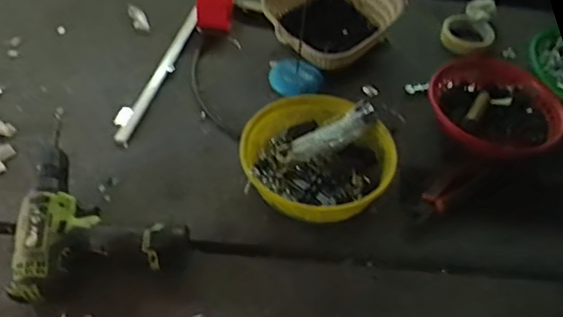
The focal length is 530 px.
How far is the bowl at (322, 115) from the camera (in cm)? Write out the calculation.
Edge pixels: (239, 159), (398, 159)
Physical span ≈ 20.5 cm
Span in the image = 398 - 239 = 159 px
Depth = focal length * physical span / span in the image = 530 * 20.5 / 159 = 68.3 cm
